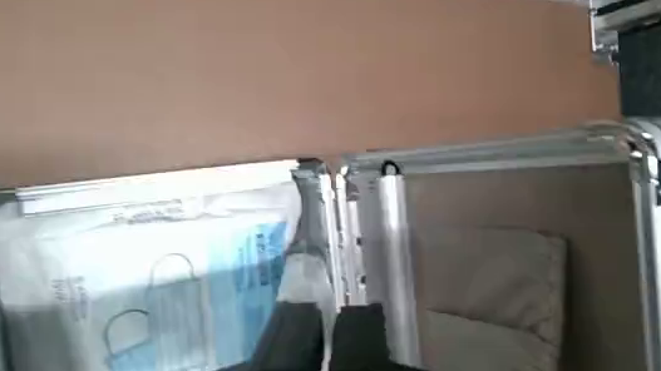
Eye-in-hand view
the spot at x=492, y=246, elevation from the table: 194 millimeters
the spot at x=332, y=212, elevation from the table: 118 millimeters
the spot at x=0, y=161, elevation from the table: 0 millimeters
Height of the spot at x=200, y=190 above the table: 102 millimeters
